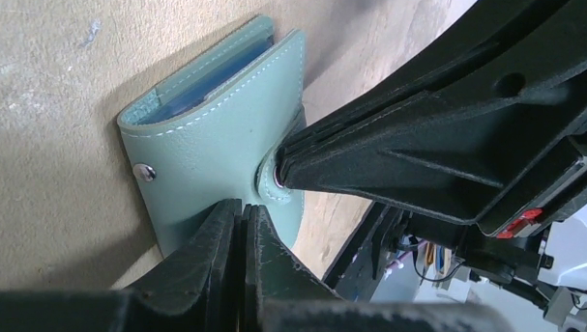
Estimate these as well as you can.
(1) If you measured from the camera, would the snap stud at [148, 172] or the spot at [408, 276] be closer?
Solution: snap stud at [148, 172]
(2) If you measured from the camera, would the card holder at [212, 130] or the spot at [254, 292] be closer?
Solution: spot at [254, 292]
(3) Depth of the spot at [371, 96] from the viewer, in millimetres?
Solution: 156
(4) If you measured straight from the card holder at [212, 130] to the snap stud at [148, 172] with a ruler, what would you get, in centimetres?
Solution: 2.2
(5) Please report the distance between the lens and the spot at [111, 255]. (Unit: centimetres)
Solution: 12.4
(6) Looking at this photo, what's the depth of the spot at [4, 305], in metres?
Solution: 0.031
